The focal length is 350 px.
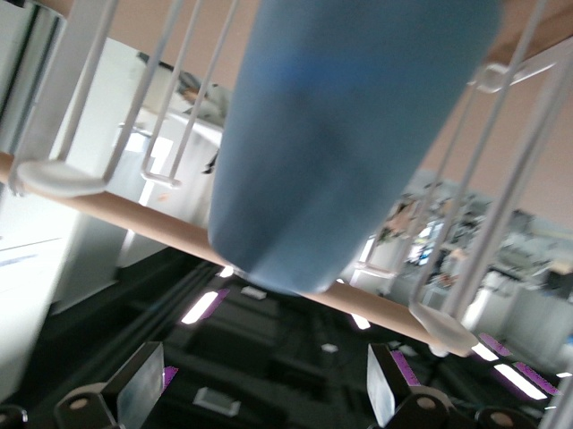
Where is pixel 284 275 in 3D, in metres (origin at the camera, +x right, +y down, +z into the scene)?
(-0.002, 0.020, 0.122)

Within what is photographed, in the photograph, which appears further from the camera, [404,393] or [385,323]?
[385,323]

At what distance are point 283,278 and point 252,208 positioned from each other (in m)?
0.027

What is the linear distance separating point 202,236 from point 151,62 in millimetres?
80

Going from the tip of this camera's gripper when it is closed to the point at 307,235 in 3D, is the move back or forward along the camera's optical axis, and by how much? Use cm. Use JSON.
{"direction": "back", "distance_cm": 4.9}

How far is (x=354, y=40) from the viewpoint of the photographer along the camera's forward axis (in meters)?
0.098

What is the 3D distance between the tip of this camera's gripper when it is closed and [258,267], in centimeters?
6.2

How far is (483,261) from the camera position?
0.485ft

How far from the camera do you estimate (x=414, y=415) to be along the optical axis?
98mm

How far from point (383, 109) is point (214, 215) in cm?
6.9

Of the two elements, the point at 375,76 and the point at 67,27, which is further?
the point at 67,27

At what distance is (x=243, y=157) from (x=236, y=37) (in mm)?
291

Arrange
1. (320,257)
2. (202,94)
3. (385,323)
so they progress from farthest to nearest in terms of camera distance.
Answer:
(202,94) > (385,323) > (320,257)

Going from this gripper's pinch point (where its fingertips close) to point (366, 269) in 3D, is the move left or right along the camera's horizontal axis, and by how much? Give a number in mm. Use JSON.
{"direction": "right", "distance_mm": 57}

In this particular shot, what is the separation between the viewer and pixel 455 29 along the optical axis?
101 mm

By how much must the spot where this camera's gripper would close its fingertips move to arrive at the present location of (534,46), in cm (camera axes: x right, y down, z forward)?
(14.4, -15.6, 2.3)

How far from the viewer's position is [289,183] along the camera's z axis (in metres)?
0.110

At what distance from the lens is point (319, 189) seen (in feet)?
0.359

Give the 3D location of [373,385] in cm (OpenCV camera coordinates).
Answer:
(3.3, 6.6, 13.6)

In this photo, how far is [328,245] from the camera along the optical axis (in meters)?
0.118

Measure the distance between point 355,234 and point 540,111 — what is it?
12.2 cm

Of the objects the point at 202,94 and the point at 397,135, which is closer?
the point at 397,135

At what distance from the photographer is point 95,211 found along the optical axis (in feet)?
0.527

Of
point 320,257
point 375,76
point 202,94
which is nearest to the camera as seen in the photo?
point 375,76

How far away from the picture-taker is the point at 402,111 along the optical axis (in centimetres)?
10.4

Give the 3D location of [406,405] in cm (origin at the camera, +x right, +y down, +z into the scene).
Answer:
(3.5, 5.6, 10.3)

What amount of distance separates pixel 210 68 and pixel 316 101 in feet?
0.499
